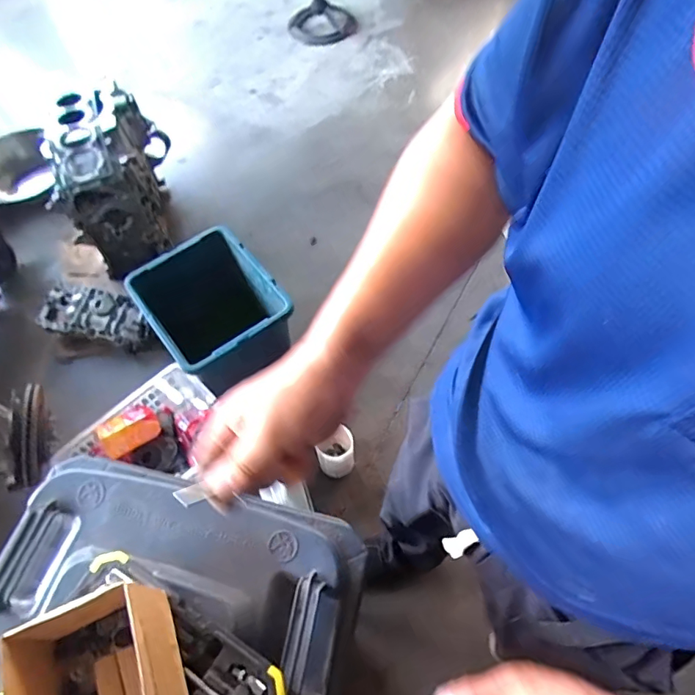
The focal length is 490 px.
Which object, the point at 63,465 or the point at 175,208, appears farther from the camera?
the point at 175,208

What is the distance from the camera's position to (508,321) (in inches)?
13.49

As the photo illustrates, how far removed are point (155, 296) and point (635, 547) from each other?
56.28 inches

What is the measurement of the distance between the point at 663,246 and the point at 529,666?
0.29 meters

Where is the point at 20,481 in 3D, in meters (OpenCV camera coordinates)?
(-0.874, 0.358, 1.243)

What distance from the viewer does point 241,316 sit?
5.212 ft

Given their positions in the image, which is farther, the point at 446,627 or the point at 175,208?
the point at 175,208

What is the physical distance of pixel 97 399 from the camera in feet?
5.66

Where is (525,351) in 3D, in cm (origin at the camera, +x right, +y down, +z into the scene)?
(11.1, 0.3, 31.2)

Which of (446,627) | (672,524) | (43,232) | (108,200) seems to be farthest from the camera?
(43,232)

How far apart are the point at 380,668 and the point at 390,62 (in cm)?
260.1

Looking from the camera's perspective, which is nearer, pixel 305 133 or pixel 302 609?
pixel 302 609

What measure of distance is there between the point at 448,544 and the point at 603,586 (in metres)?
0.30

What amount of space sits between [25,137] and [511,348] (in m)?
2.53

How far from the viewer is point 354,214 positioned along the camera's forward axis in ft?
6.40

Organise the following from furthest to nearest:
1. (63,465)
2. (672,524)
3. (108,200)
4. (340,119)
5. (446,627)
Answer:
(340,119), (108,200), (446,627), (63,465), (672,524)

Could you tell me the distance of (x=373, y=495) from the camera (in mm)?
1375

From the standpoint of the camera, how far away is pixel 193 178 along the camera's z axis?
217.5 cm

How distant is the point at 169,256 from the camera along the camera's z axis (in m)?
1.47

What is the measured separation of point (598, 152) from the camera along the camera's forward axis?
22.9cm

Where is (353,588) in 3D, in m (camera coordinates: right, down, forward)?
(0.007, 0.297, 0.579)

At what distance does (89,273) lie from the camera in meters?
1.81

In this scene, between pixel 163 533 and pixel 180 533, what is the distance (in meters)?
0.02
